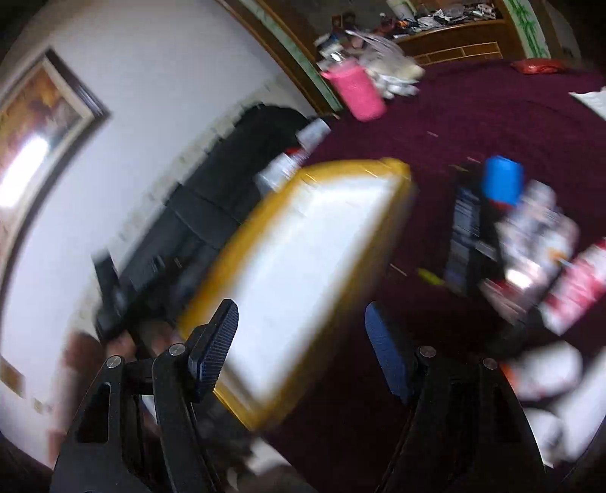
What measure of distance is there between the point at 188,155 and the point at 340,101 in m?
1.07

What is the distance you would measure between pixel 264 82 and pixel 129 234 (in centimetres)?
143.8

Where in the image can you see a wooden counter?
(454, 42)

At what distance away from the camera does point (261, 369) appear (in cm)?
20.9

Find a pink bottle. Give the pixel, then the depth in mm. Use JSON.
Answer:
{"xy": [357, 93], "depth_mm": 405}

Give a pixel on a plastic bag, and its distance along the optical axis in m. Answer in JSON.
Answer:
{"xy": [393, 76], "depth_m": 0.448}

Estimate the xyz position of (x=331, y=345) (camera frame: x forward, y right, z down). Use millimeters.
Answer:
(172, 25, 78)

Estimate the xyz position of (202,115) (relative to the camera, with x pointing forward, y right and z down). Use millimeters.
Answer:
(1240, -629, -853)

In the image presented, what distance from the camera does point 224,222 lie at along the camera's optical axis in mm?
1131

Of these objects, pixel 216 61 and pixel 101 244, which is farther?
pixel 216 61

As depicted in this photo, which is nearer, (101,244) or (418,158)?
(418,158)

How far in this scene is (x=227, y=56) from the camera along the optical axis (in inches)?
48.51

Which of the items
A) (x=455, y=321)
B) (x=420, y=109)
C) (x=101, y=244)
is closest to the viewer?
(x=455, y=321)

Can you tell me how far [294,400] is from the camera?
0.16 m

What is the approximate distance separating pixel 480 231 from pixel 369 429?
18.1 centimetres

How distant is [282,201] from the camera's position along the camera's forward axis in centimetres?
34.4

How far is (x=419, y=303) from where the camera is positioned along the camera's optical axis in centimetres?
17.0

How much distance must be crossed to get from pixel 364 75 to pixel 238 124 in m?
1.16

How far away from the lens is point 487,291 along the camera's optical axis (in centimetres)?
13.3

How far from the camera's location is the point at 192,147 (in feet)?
4.06
